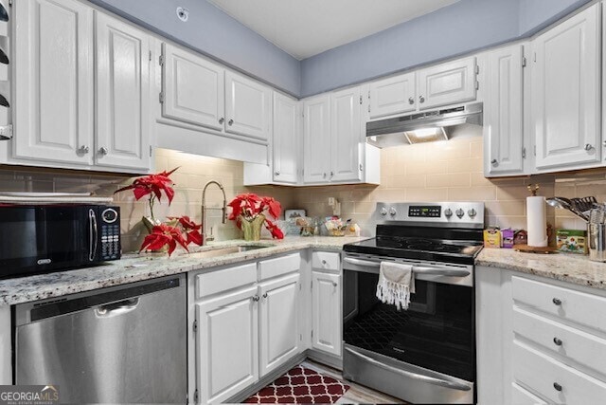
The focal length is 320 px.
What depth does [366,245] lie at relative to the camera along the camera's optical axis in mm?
2219

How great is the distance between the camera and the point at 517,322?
1604 mm

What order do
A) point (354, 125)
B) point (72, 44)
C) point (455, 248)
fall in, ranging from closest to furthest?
1. point (72, 44)
2. point (455, 248)
3. point (354, 125)

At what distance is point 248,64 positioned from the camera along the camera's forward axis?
2.44 metres

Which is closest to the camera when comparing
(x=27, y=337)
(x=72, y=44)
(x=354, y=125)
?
(x=27, y=337)

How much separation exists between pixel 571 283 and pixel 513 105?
114cm

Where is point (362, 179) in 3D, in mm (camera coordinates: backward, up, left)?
(-2629, 187, -486)

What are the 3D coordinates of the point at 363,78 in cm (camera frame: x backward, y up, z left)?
(-261, 101, -49)

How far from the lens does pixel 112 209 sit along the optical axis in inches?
60.3

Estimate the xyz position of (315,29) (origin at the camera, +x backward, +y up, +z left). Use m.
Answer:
(-2.52, 1.35, -0.10)

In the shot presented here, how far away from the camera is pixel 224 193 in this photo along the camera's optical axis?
2.60m

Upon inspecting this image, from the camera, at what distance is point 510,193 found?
88.4 inches

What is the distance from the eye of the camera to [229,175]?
107 inches

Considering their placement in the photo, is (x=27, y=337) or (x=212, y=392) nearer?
(x=27, y=337)

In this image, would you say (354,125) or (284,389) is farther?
(354,125)

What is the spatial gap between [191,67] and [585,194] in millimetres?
2539

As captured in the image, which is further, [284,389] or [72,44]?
[284,389]

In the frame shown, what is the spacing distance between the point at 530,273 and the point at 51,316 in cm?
205

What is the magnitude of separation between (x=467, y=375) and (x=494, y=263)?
2.10 ft

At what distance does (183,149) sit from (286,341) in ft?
4.77

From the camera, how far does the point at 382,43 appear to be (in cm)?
252

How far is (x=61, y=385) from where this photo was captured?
3.85ft

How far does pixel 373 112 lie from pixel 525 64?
998 mm
